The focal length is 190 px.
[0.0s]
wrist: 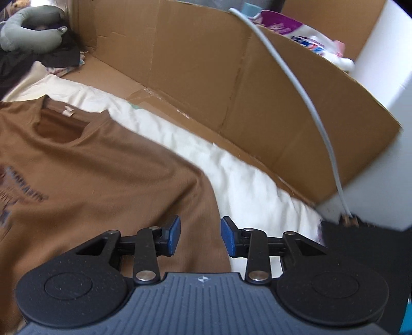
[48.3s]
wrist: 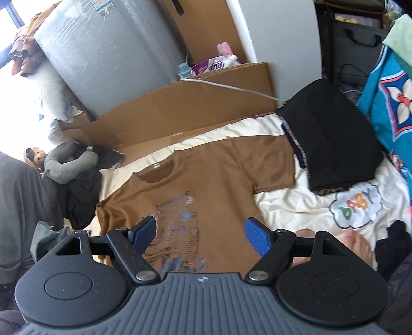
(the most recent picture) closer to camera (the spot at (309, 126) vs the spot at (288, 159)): the spot at (309, 126)
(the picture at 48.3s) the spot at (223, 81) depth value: 58 centimetres
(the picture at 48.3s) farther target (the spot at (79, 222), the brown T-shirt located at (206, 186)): the spot at (79, 222)
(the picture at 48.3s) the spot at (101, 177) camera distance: 73 centimetres
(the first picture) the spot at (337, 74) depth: 16 centimetres
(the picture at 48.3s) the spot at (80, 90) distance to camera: 66 centimetres
